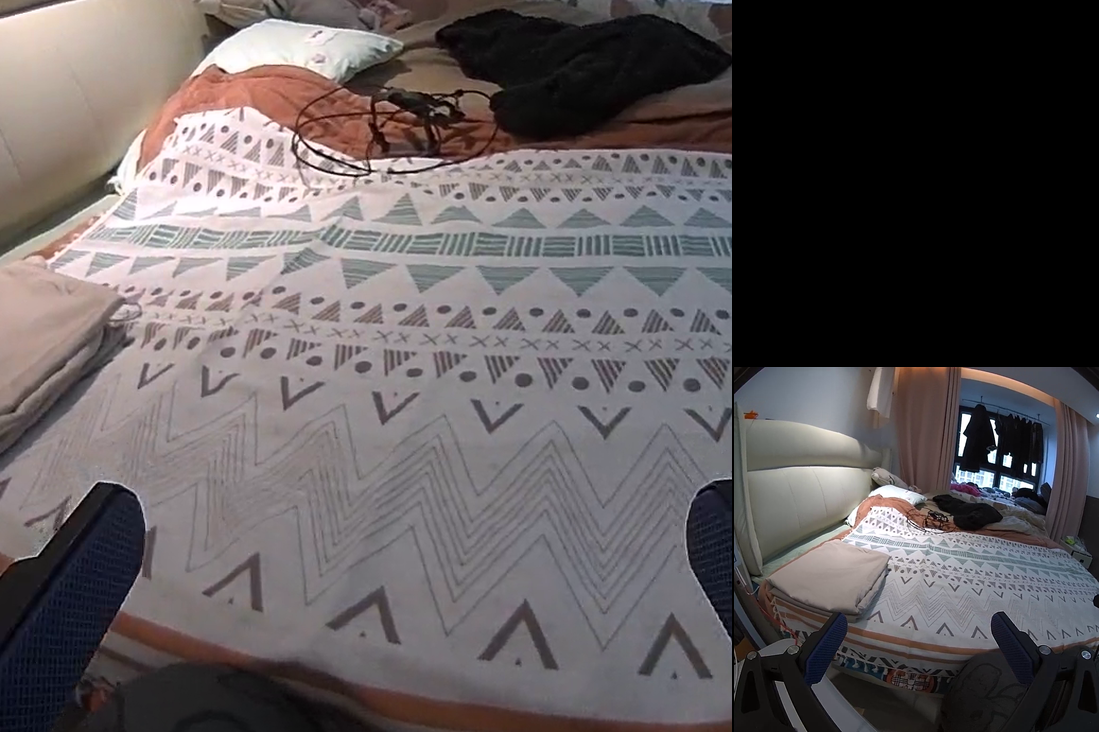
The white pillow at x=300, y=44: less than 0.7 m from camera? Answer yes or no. no
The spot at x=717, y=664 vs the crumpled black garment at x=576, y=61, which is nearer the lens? spot at x=717, y=664
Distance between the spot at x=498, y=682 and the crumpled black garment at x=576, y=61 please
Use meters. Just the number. 1.05
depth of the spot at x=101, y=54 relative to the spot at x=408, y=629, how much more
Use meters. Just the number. 0.82
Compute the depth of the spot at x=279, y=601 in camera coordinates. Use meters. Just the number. 0.34
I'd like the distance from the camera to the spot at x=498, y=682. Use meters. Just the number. 0.28
